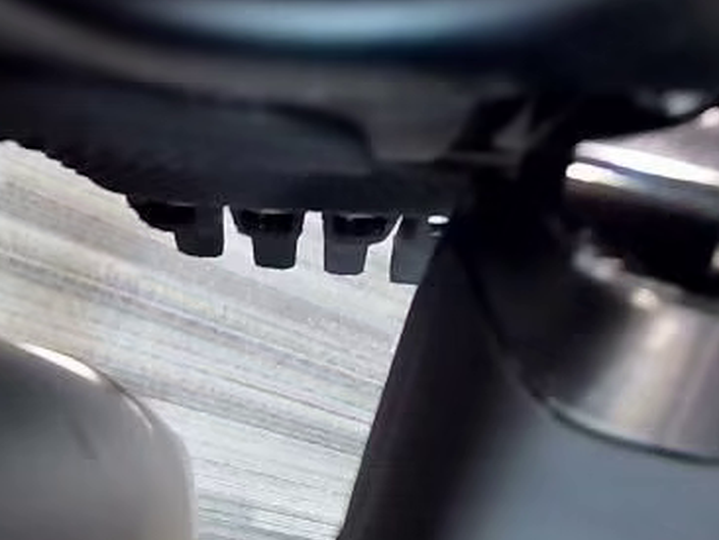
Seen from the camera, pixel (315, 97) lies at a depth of 49 millimetres.
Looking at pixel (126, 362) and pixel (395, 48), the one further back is pixel (126, 362).
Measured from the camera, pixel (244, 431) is 584 millimetres away.
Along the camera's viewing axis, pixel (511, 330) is 44 millimetres out.
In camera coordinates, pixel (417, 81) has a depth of 48 millimetres.
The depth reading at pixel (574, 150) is 49 millimetres.
